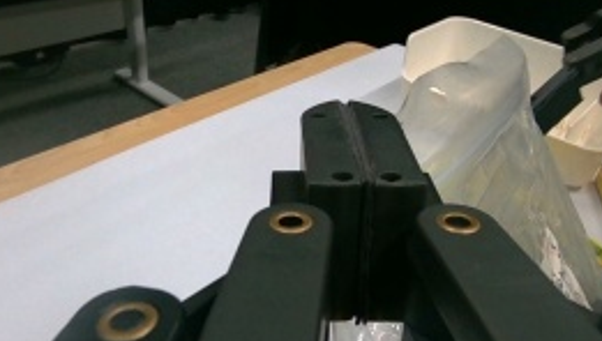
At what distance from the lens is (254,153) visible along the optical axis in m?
0.49

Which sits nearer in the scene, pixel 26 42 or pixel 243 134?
pixel 243 134

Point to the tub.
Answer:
(469, 47)

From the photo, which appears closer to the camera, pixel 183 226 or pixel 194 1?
pixel 183 226

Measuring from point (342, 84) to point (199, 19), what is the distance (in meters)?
2.34

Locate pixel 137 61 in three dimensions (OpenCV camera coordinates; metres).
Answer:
(-0.630, -0.422, 1.941)

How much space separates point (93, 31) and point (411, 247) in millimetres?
1979

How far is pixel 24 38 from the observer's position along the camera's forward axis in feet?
5.43

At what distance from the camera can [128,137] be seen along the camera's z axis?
52.0 cm

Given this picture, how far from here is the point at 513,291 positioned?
0.202ft

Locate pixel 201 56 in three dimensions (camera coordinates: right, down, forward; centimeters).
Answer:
(-46.5, -53.6, 236.6)

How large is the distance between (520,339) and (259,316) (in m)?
0.03

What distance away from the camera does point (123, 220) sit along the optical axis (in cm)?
39.3

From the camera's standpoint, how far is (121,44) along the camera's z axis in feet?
7.84

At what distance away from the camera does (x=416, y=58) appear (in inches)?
22.34

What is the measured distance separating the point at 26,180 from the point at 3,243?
0.10 metres

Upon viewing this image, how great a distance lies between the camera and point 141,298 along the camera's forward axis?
63 mm

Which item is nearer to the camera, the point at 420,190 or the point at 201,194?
the point at 420,190
